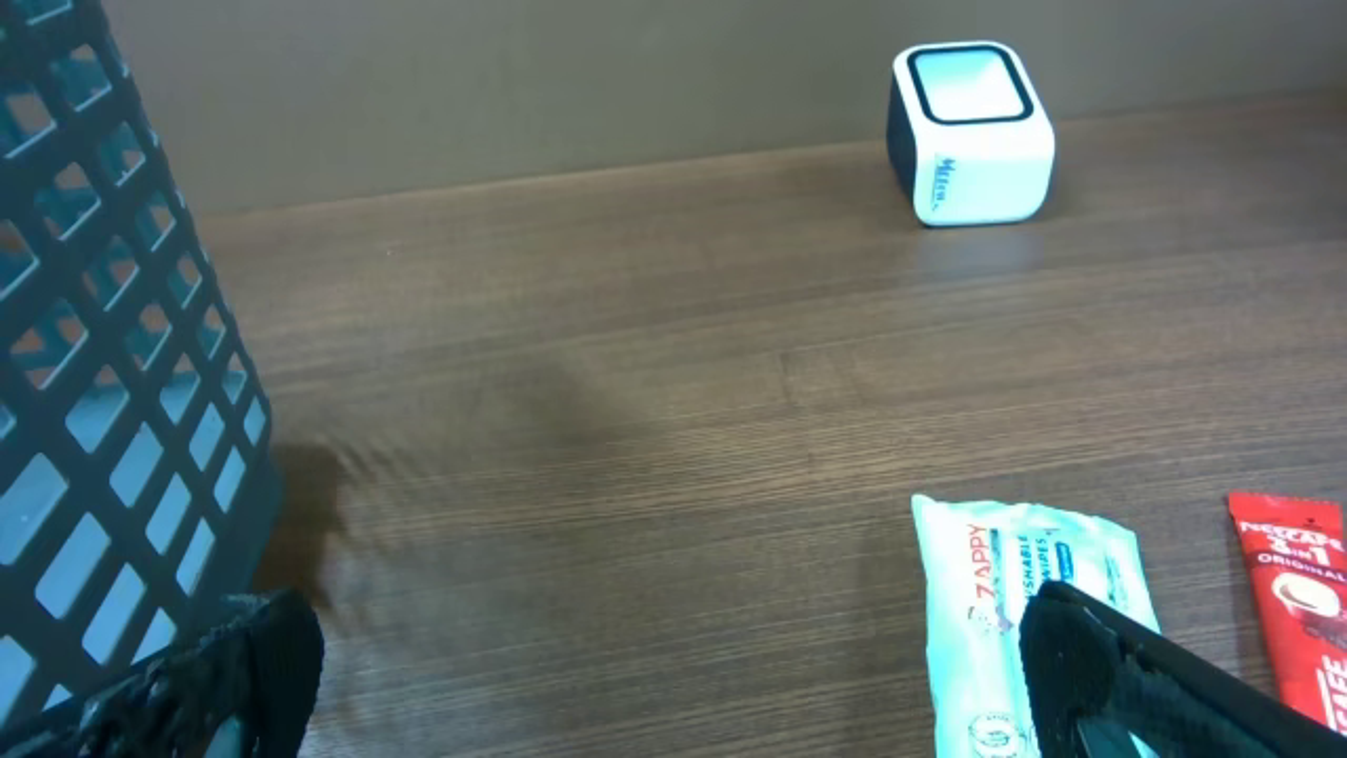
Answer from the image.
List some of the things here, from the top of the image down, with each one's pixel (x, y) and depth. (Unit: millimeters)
1. white cube speaker: [971, 140]; 436 mm
2. gray plastic basket: [139, 487]; 205 mm
3. red coffee sachet: [1295, 556]; 248 mm
4. white and teal packet: [983, 561]; 233 mm

